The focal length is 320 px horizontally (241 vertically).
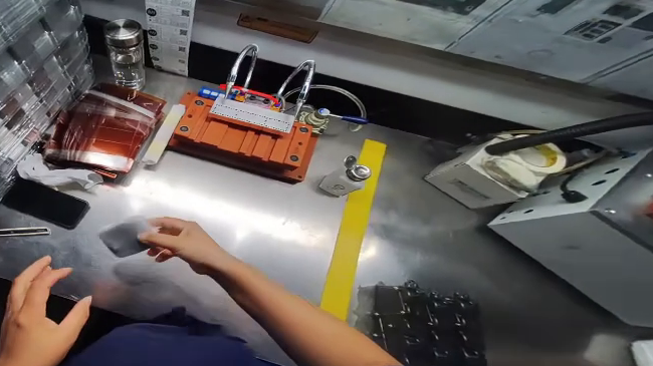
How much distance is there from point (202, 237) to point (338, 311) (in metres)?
0.397

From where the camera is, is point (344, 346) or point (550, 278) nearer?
point (344, 346)

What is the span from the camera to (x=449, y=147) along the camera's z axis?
982 millimetres

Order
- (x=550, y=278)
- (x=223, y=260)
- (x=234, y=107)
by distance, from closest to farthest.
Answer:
1. (x=223, y=260)
2. (x=234, y=107)
3. (x=550, y=278)

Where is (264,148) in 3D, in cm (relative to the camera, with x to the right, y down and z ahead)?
(-11.3, -9.2, 64.8)

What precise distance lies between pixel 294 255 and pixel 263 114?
0.386m

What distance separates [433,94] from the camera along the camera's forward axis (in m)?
0.786

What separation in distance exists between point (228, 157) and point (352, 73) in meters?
0.324

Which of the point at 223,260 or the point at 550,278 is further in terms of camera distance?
the point at 550,278

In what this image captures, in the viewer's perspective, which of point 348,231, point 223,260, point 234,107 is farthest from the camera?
point 348,231

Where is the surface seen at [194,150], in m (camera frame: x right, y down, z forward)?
(-0.258, -0.094, 0.636)

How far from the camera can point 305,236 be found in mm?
711

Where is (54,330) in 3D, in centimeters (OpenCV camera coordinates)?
(-23.4, 18.7, 21.9)

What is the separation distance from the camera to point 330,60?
696 millimetres

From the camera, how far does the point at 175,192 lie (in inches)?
24.13

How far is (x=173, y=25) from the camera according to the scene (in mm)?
554

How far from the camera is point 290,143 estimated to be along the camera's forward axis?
26.49 inches

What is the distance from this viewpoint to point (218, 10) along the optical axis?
574mm

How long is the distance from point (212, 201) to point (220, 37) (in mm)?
444

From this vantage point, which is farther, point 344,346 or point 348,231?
point 348,231

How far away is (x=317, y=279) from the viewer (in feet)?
2.272

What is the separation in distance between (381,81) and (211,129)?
35.5 centimetres

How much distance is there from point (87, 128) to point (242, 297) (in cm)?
57.2
